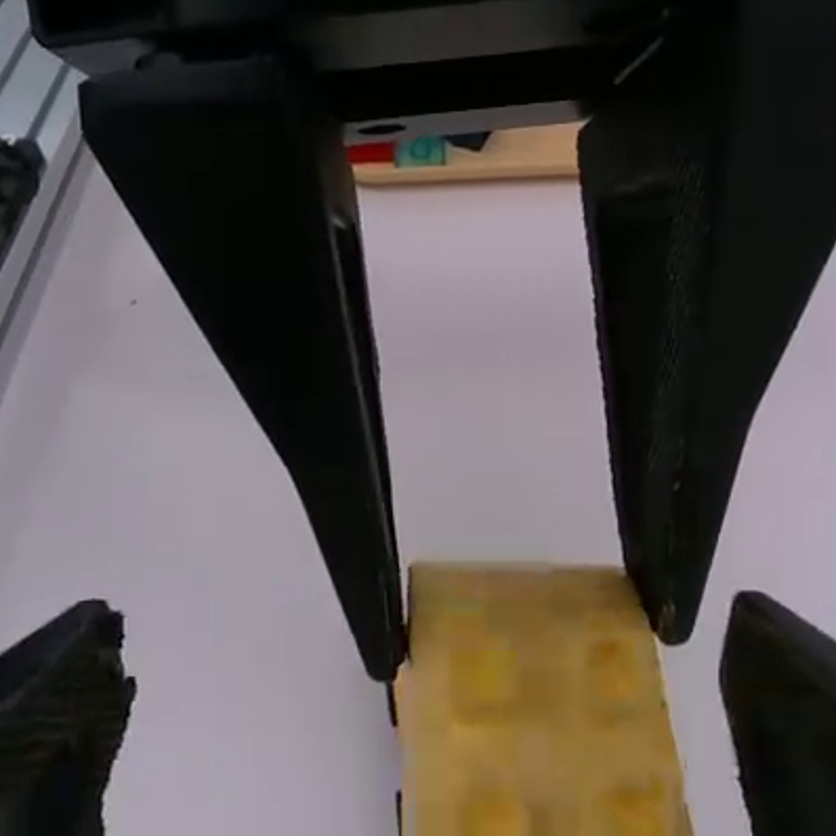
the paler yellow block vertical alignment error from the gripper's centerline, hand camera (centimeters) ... down by 1.1
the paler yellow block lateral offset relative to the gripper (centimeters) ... right by 1.3
